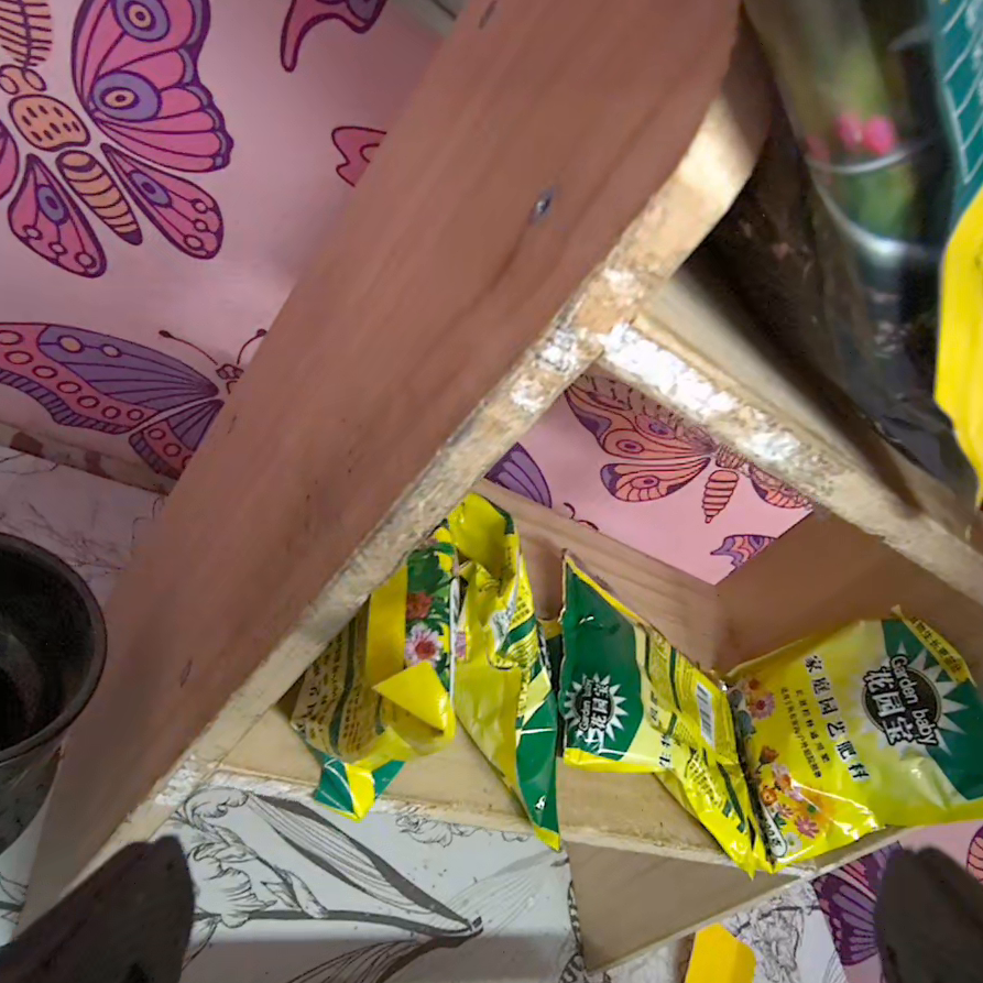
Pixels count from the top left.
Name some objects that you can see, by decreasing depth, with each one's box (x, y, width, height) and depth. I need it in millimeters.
1. yellow green packet: [558, 556, 211, 318]; 377 mm
2. yellow green packet: [447, 495, 114, 355]; 320 mm
3. yellow green packet: [291, 523, 168, 297]; 219 mm

